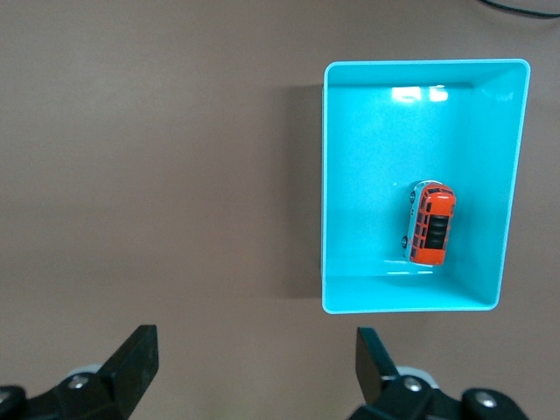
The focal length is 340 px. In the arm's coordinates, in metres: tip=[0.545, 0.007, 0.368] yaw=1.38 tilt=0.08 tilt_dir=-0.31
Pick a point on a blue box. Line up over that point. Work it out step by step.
Blue box: pixel (405, 122)
Going straight down, the gripper lands at: (274, 203)
Error right in the image ≈ 0.197 m
Error up in the image ≈ 0.120 m
Image right, in the arm's axes = (cos(yaw), sin(yaw)) = (cos(1.38), sin(1.38)) = (0.190, 0.982)
Image up, in the arm's axes = (-sin(yaw), cos(yaw)) = (-0.982, 0.190)
Move = error right × image right + error up × image up = 0.197 × (0.190, 0.982) + 0.120 × (-0.982, 0.190) = (-0.080, 0.216) m
Goal = tip + move = (0.545, 0.007) + (-0.080, 0.216) = (0.465, 0.223) m
Distance to move = √((-0.080)² + 0.216²) = 0.230 m
Lined up before moving (within 0.02 m)? 0.230 ≥ 0.02, so no
